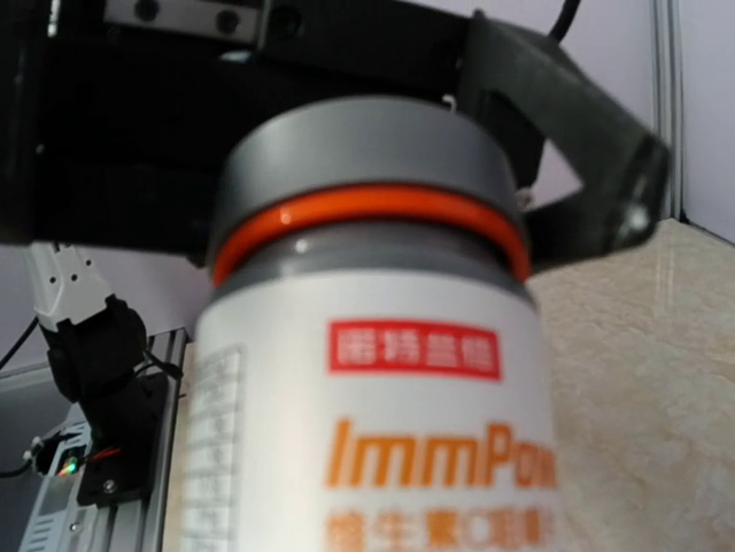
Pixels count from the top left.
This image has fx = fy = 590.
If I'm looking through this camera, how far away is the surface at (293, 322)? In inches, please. I'd estimate 2.4 in.
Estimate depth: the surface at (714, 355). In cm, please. Approximately 50.3 cm.
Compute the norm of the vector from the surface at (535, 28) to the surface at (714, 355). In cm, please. About 46.5 cm.
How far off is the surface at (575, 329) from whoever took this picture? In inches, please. About 23.4 in from the camera.
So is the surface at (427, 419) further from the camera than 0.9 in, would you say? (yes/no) yes
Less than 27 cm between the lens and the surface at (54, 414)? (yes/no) no
